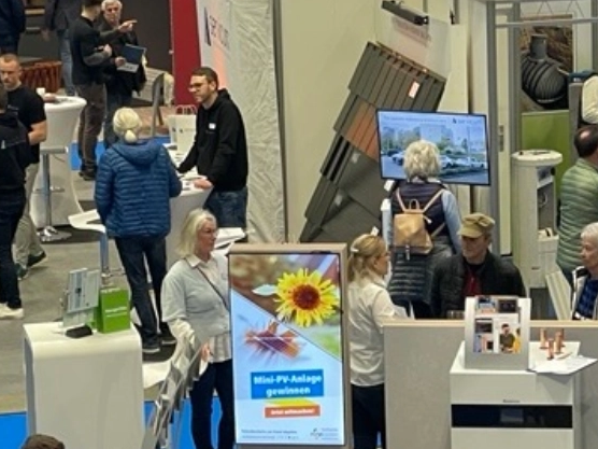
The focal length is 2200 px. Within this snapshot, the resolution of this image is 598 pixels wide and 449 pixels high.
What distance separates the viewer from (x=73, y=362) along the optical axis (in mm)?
8625

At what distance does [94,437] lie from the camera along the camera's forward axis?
871 cm

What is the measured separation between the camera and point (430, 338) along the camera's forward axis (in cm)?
776

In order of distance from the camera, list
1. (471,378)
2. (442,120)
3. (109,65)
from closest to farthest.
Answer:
(471,378) < (442,120) < (109,65)

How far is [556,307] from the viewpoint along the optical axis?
31.4 feet

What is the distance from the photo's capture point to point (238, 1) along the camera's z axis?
43.8 feet

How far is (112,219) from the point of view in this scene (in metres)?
11.1

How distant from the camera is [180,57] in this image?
18547 mm

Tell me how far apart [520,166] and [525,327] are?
4280 millimetres

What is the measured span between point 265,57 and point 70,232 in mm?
2230

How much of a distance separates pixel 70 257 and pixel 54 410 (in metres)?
5.31

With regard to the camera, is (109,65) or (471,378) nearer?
(471,378)

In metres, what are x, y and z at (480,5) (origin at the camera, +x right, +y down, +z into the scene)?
(0.93, -1.12, 11.22)

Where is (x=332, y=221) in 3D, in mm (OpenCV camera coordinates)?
(196, -19, 12687)

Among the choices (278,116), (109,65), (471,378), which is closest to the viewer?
(471,378)

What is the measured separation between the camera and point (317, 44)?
13.0 meters

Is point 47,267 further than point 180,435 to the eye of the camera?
Yes

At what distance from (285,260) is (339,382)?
48 cm

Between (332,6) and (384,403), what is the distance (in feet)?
17.0

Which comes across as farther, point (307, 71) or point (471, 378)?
point (307, 71)

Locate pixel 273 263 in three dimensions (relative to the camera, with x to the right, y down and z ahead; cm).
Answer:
(-9, 14, 794)

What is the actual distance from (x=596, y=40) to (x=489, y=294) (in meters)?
5.98

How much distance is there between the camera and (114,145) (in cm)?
1104
